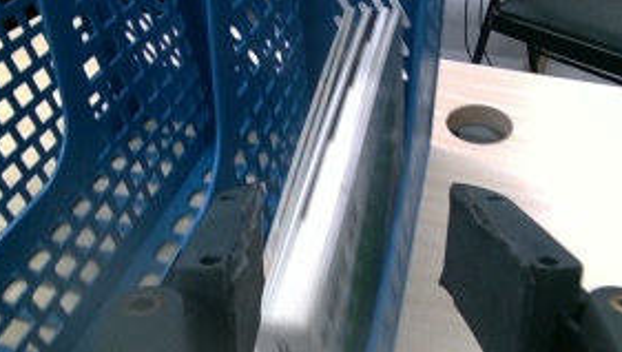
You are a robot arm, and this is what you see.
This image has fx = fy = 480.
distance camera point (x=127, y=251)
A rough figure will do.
Approximately 284 mm.

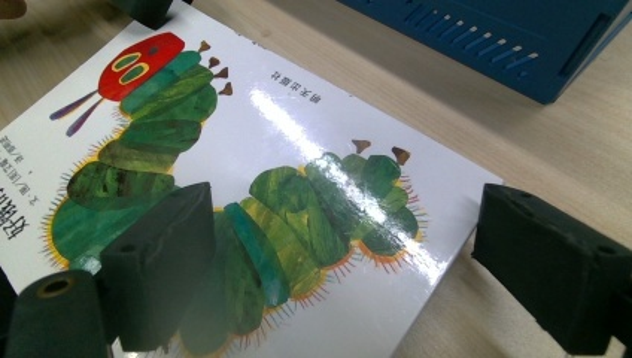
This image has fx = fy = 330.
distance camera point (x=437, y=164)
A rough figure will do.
Approximately 100 mm.

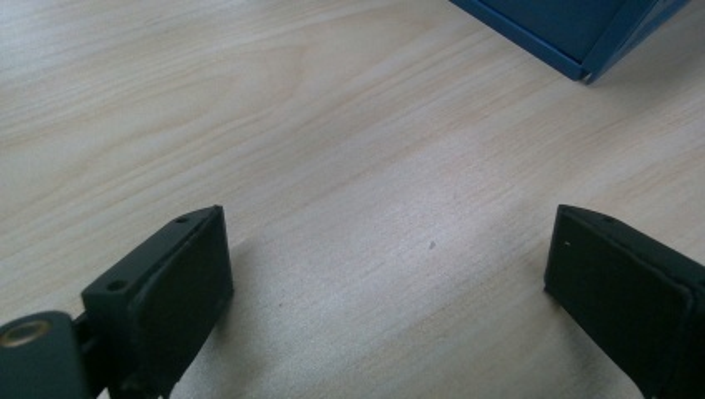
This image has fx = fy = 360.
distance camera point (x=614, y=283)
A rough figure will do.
Approximately 69 mm.

